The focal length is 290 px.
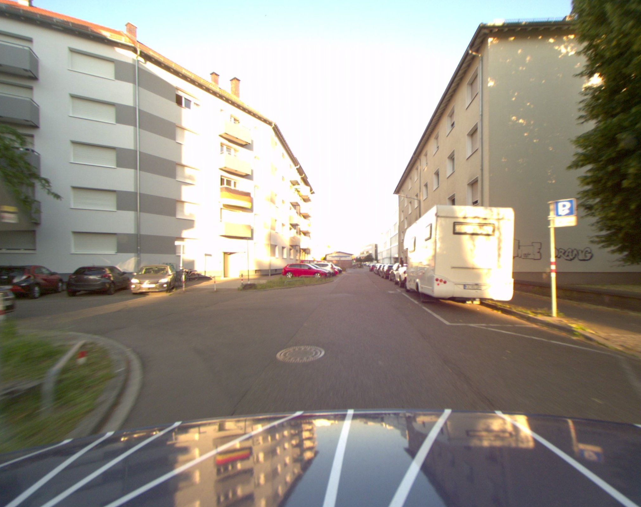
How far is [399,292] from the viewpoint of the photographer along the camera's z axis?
14.5 metres

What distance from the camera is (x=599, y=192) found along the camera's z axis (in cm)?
782

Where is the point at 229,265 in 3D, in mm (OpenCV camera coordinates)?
(-8132, 1192, 27407)

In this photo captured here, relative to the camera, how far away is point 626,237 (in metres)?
8.87

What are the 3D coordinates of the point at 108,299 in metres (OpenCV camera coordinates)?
(-10.03, 2.22, 14.89)

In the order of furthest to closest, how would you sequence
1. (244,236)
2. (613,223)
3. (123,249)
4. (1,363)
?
(244,236) > (123,249) > (613,223) > (1,363)

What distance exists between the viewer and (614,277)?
1317 cm

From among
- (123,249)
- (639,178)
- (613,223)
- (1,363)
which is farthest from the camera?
(123,249)

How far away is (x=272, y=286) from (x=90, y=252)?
39.1ft

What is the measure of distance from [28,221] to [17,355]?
58.5ft

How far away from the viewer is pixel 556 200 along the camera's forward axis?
13617mm

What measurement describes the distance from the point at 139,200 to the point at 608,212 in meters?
24.5

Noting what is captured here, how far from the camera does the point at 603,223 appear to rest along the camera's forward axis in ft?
29.6

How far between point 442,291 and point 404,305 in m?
2.50

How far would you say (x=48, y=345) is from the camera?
5.88m

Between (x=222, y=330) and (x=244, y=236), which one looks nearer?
(x=222, y=330)

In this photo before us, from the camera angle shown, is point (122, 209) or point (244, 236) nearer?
point (122, 209)

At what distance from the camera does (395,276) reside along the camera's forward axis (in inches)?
761

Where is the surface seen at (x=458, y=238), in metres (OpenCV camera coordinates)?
(4.04, -0.43, 7.97)

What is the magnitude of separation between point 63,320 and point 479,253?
12.4 metres

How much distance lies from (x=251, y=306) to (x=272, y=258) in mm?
19395

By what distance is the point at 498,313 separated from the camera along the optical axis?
8.60 metres

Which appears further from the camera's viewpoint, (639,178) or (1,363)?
(639,178)
